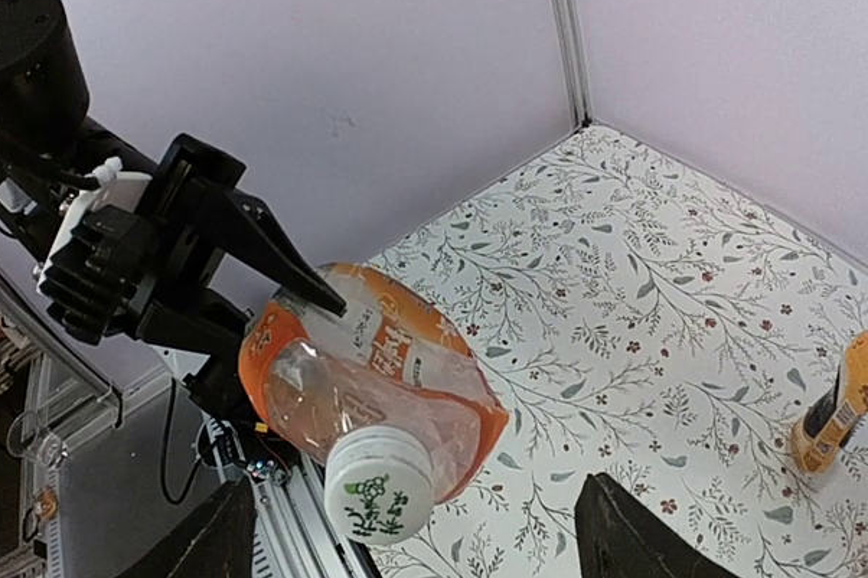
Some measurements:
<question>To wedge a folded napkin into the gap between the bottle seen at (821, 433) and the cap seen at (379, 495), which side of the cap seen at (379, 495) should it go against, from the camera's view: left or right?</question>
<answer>right</answer>
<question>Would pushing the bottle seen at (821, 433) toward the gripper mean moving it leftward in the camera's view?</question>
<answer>yes</answer>
